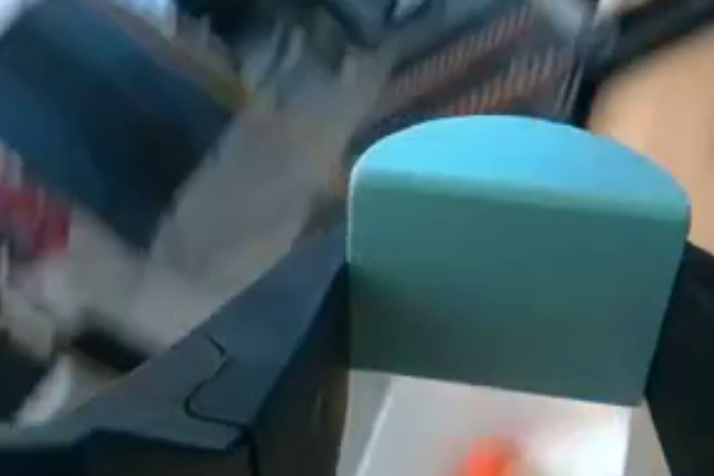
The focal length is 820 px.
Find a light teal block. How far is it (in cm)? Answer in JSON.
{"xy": [519, 221], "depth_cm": 9.1}
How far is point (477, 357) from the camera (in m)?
0.097
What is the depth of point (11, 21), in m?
3.812
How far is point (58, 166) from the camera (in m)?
3.912
